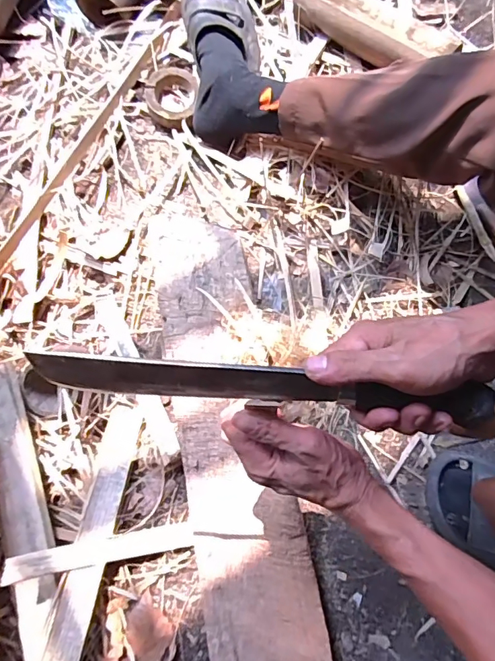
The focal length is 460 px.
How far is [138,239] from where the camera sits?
2.198 ft

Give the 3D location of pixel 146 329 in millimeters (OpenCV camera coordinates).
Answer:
(-132, -7, 641)

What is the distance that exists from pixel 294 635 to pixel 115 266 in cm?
49.5

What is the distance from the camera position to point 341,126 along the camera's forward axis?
52.0 centimetres

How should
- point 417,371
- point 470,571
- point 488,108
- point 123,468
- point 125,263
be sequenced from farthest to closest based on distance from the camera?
point 125,263
point 123,468
point 488,108
point 470,571
point 417,371

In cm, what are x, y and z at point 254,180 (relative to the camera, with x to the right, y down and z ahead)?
(1.1, -21.4, 62.0)

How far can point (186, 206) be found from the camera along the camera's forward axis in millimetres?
675

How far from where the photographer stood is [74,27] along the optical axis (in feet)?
2.450

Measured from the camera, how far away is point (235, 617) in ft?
1.694

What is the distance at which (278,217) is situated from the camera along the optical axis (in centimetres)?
64.2

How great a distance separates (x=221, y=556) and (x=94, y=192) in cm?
52.0

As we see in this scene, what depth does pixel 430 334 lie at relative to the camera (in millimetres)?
281

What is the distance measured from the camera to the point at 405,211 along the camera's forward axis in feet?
2.022

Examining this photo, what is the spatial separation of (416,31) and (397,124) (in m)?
0.257

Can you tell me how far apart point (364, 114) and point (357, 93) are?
0.026m

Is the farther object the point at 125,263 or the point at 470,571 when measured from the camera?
the point at 125,263

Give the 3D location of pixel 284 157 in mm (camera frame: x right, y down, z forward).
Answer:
(55, -253, 630)

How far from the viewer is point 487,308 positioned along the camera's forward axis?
0.287 m

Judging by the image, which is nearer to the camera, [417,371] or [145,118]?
[417,371]

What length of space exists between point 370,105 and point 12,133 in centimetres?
56.5

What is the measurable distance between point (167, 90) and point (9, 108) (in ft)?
0.832

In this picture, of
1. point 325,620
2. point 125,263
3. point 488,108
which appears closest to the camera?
point 488,108

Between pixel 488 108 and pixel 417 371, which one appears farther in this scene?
pixel 488 108
